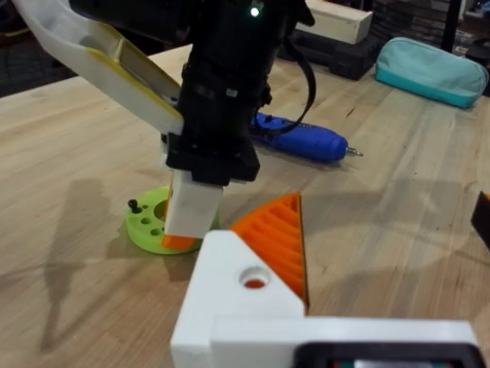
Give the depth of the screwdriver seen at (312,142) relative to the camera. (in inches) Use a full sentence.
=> Seen from the camera, the screwdriver seen at (312,142) lies at a depth of 20.0 in.
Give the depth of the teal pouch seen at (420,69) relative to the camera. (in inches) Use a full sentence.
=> Seen from the camera, the teal pouch seen at (420,69) lies at a depth of 31.9 in.
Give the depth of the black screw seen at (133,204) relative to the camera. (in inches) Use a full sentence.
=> Seen from the camera, the black screw seen at (133,204) lies at a depth of 14.2 in.
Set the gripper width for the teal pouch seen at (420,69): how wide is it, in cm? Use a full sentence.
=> To grasp the teal pouch seen at (420,69), the gripper must open about 11.1 cm.
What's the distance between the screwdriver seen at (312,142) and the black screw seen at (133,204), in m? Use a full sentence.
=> Measured point to point, the screwdriver seen at (312,142) and the black screw seen at (133,204) are 0.243 m apart.
